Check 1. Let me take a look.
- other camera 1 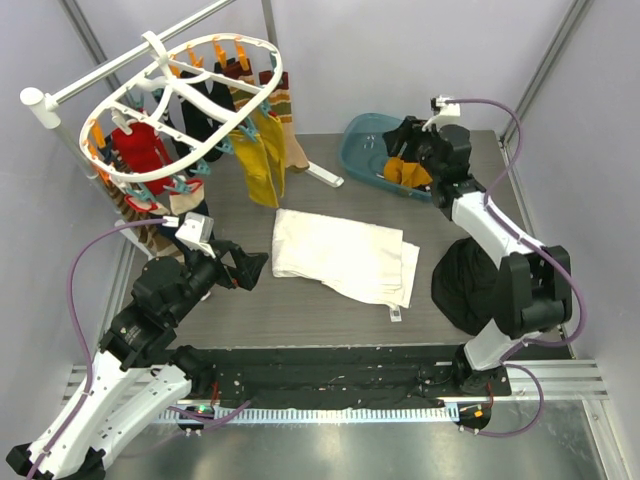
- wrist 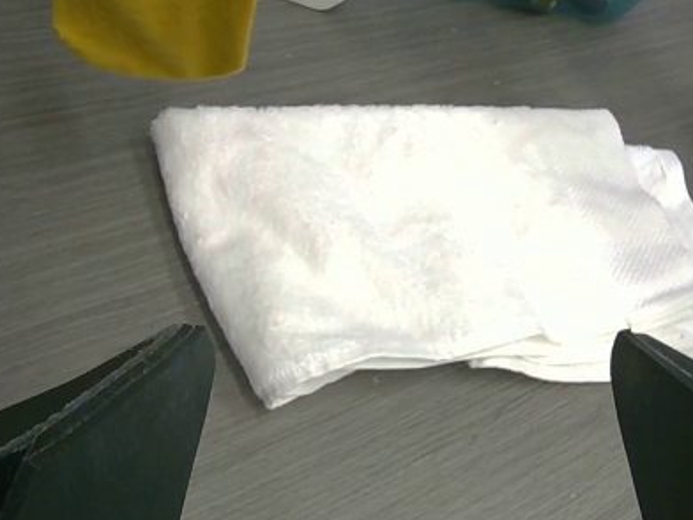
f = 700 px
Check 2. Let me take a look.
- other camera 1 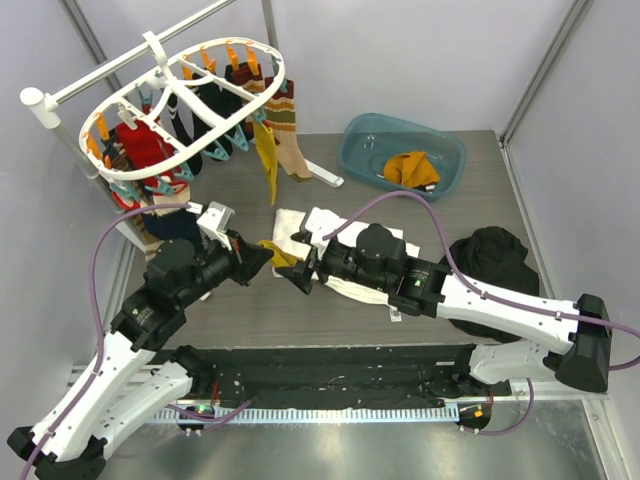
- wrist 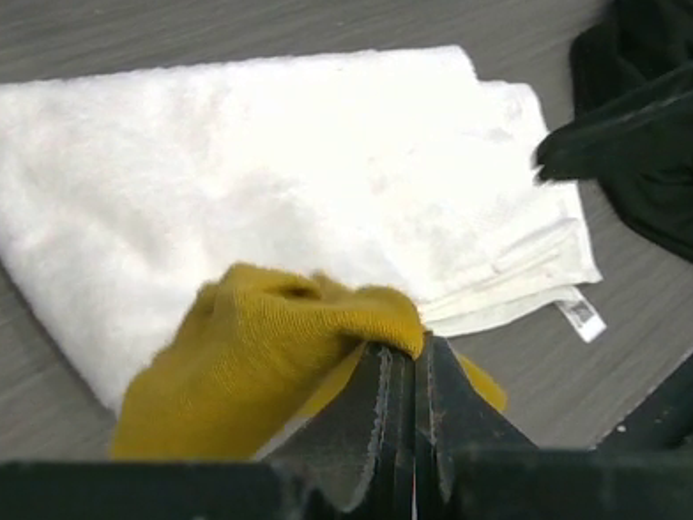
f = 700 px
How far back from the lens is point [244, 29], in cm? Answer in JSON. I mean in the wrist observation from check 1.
{"result_cm": 30.4}
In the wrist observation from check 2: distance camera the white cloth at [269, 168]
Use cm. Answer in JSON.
{"result_cm": 44.1}
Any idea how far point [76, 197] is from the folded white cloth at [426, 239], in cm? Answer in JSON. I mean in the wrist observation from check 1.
{"result_cm": 21.9}
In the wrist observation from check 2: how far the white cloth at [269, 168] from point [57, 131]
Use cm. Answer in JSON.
{"result_cm": 11.9}
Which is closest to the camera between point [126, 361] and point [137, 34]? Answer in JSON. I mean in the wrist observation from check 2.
{"result": "point [126, 361]"}
